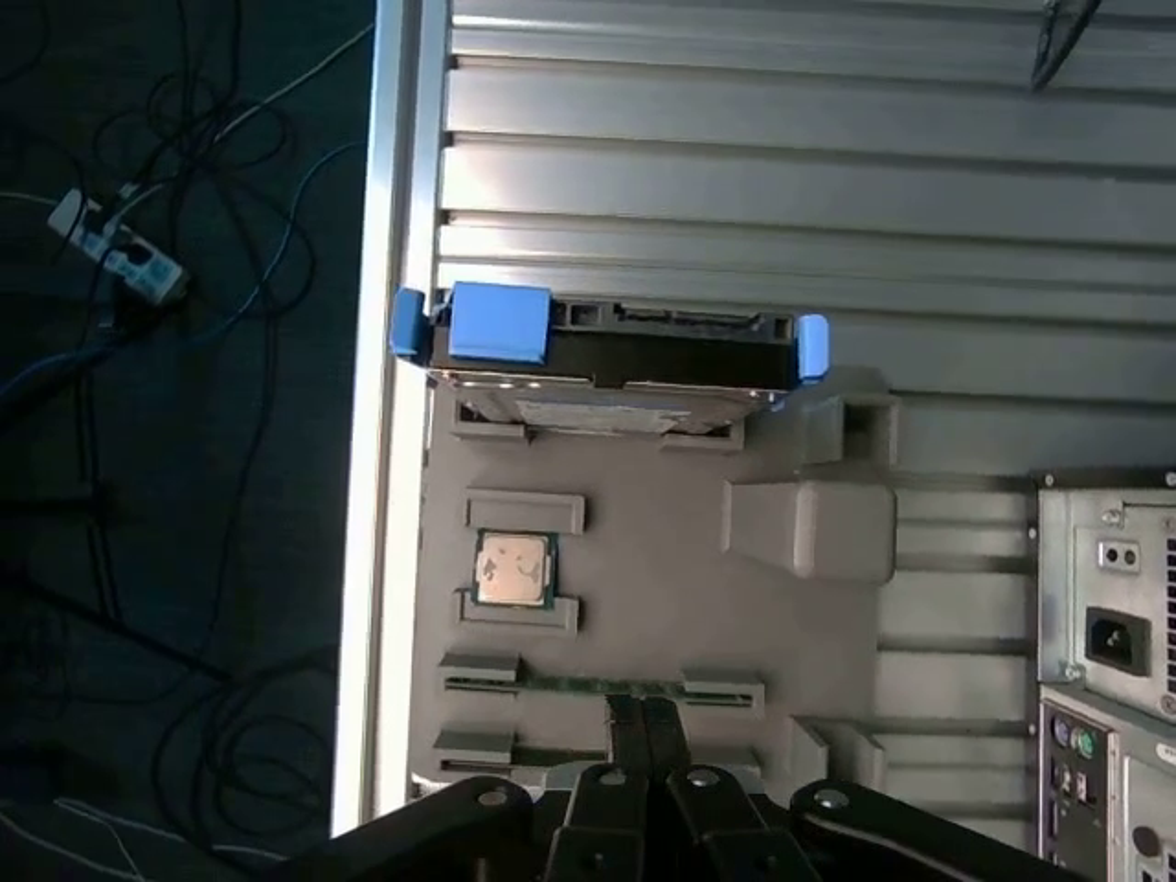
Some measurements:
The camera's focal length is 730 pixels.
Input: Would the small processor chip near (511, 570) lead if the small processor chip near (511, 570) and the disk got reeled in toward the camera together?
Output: No.
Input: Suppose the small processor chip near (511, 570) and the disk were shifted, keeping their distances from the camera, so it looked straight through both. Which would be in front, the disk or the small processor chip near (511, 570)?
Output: The disk.
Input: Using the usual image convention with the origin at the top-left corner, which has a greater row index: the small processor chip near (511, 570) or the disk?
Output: The small processor chip.
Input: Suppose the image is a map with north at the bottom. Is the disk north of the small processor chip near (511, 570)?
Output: No.
